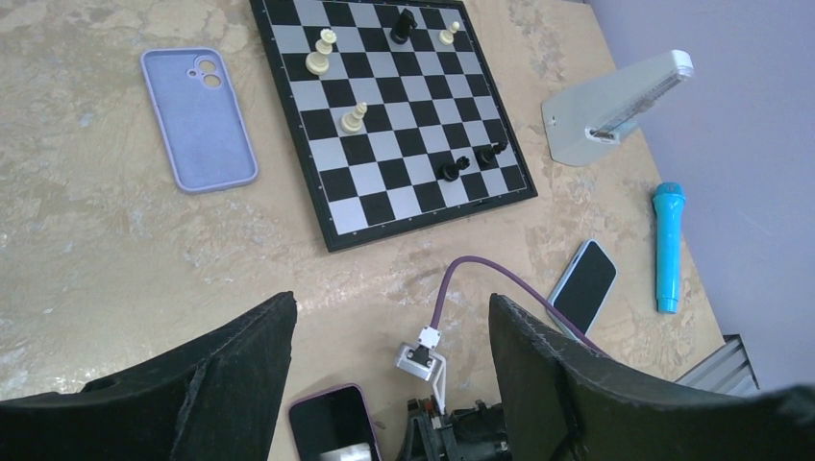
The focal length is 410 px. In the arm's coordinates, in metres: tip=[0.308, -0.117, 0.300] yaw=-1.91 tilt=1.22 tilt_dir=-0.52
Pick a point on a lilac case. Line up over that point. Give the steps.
Lilac case: at (213, 162)
Going straight down, the gripper lands at: (270, 349)
Error right in the picture: about -0.076 m
Error up in the picture: about 0.176 m
Picture right, in the arm's axes = (cos(yaw), sin(yaw)) = (cos(-1.91), sin(-1.91)) = (-0.333, -0.943)
Picture up, in the arm's axes = (-sin(yaw), cos(yaw)) = (0.943, -0.333)
Move = error right * picture right + error up * picture up = -0.076 * (-0.333, -0.943) + 0.176 * (0.943, -0.333) = (0.191, 0.013) m
Target = tip + move = (0.308, -0.117) + (0.191, 0.013) = (0.499, -0.104) m
Length of the move = sqrt(0.191^2 + 0.013^2) = 0.191 m
Lined up to begin with (within 0.02 m)? 0.191 >= 0.02, so no
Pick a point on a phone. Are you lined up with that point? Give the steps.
Phone: at (332, 429)
Going straight down, the gripper lands at: (270, 349)
Error right in the picture: about 0.064 m
Error up in the picture: about -0.072 m
Picture right, in the arm's axes = (cos(yaw), sin(yaw)) = (cos(-1.91), sin(-1.91)) = (-0.333, -0.943)
Picture up, in the arm's axes = (-sin(yaw), cos(yaw)) = (0.943, -0.333)
Move = error right * picture right + error up * picture up = 0.064 * (-0.333, -0.943) + (-0.072) * (0.943, -0.333) = (-0.089, -0.036) m
Target = tip + move = (0.308, -0.117) + (-0.089, -0.036) = (0.219, -0.153) m
Length of the move = sqrt((-0.089)^2 + (-0.036)^2) = 0.096 m
Lined up (within 0.02 m)? 0.096 >= 0.02, so no
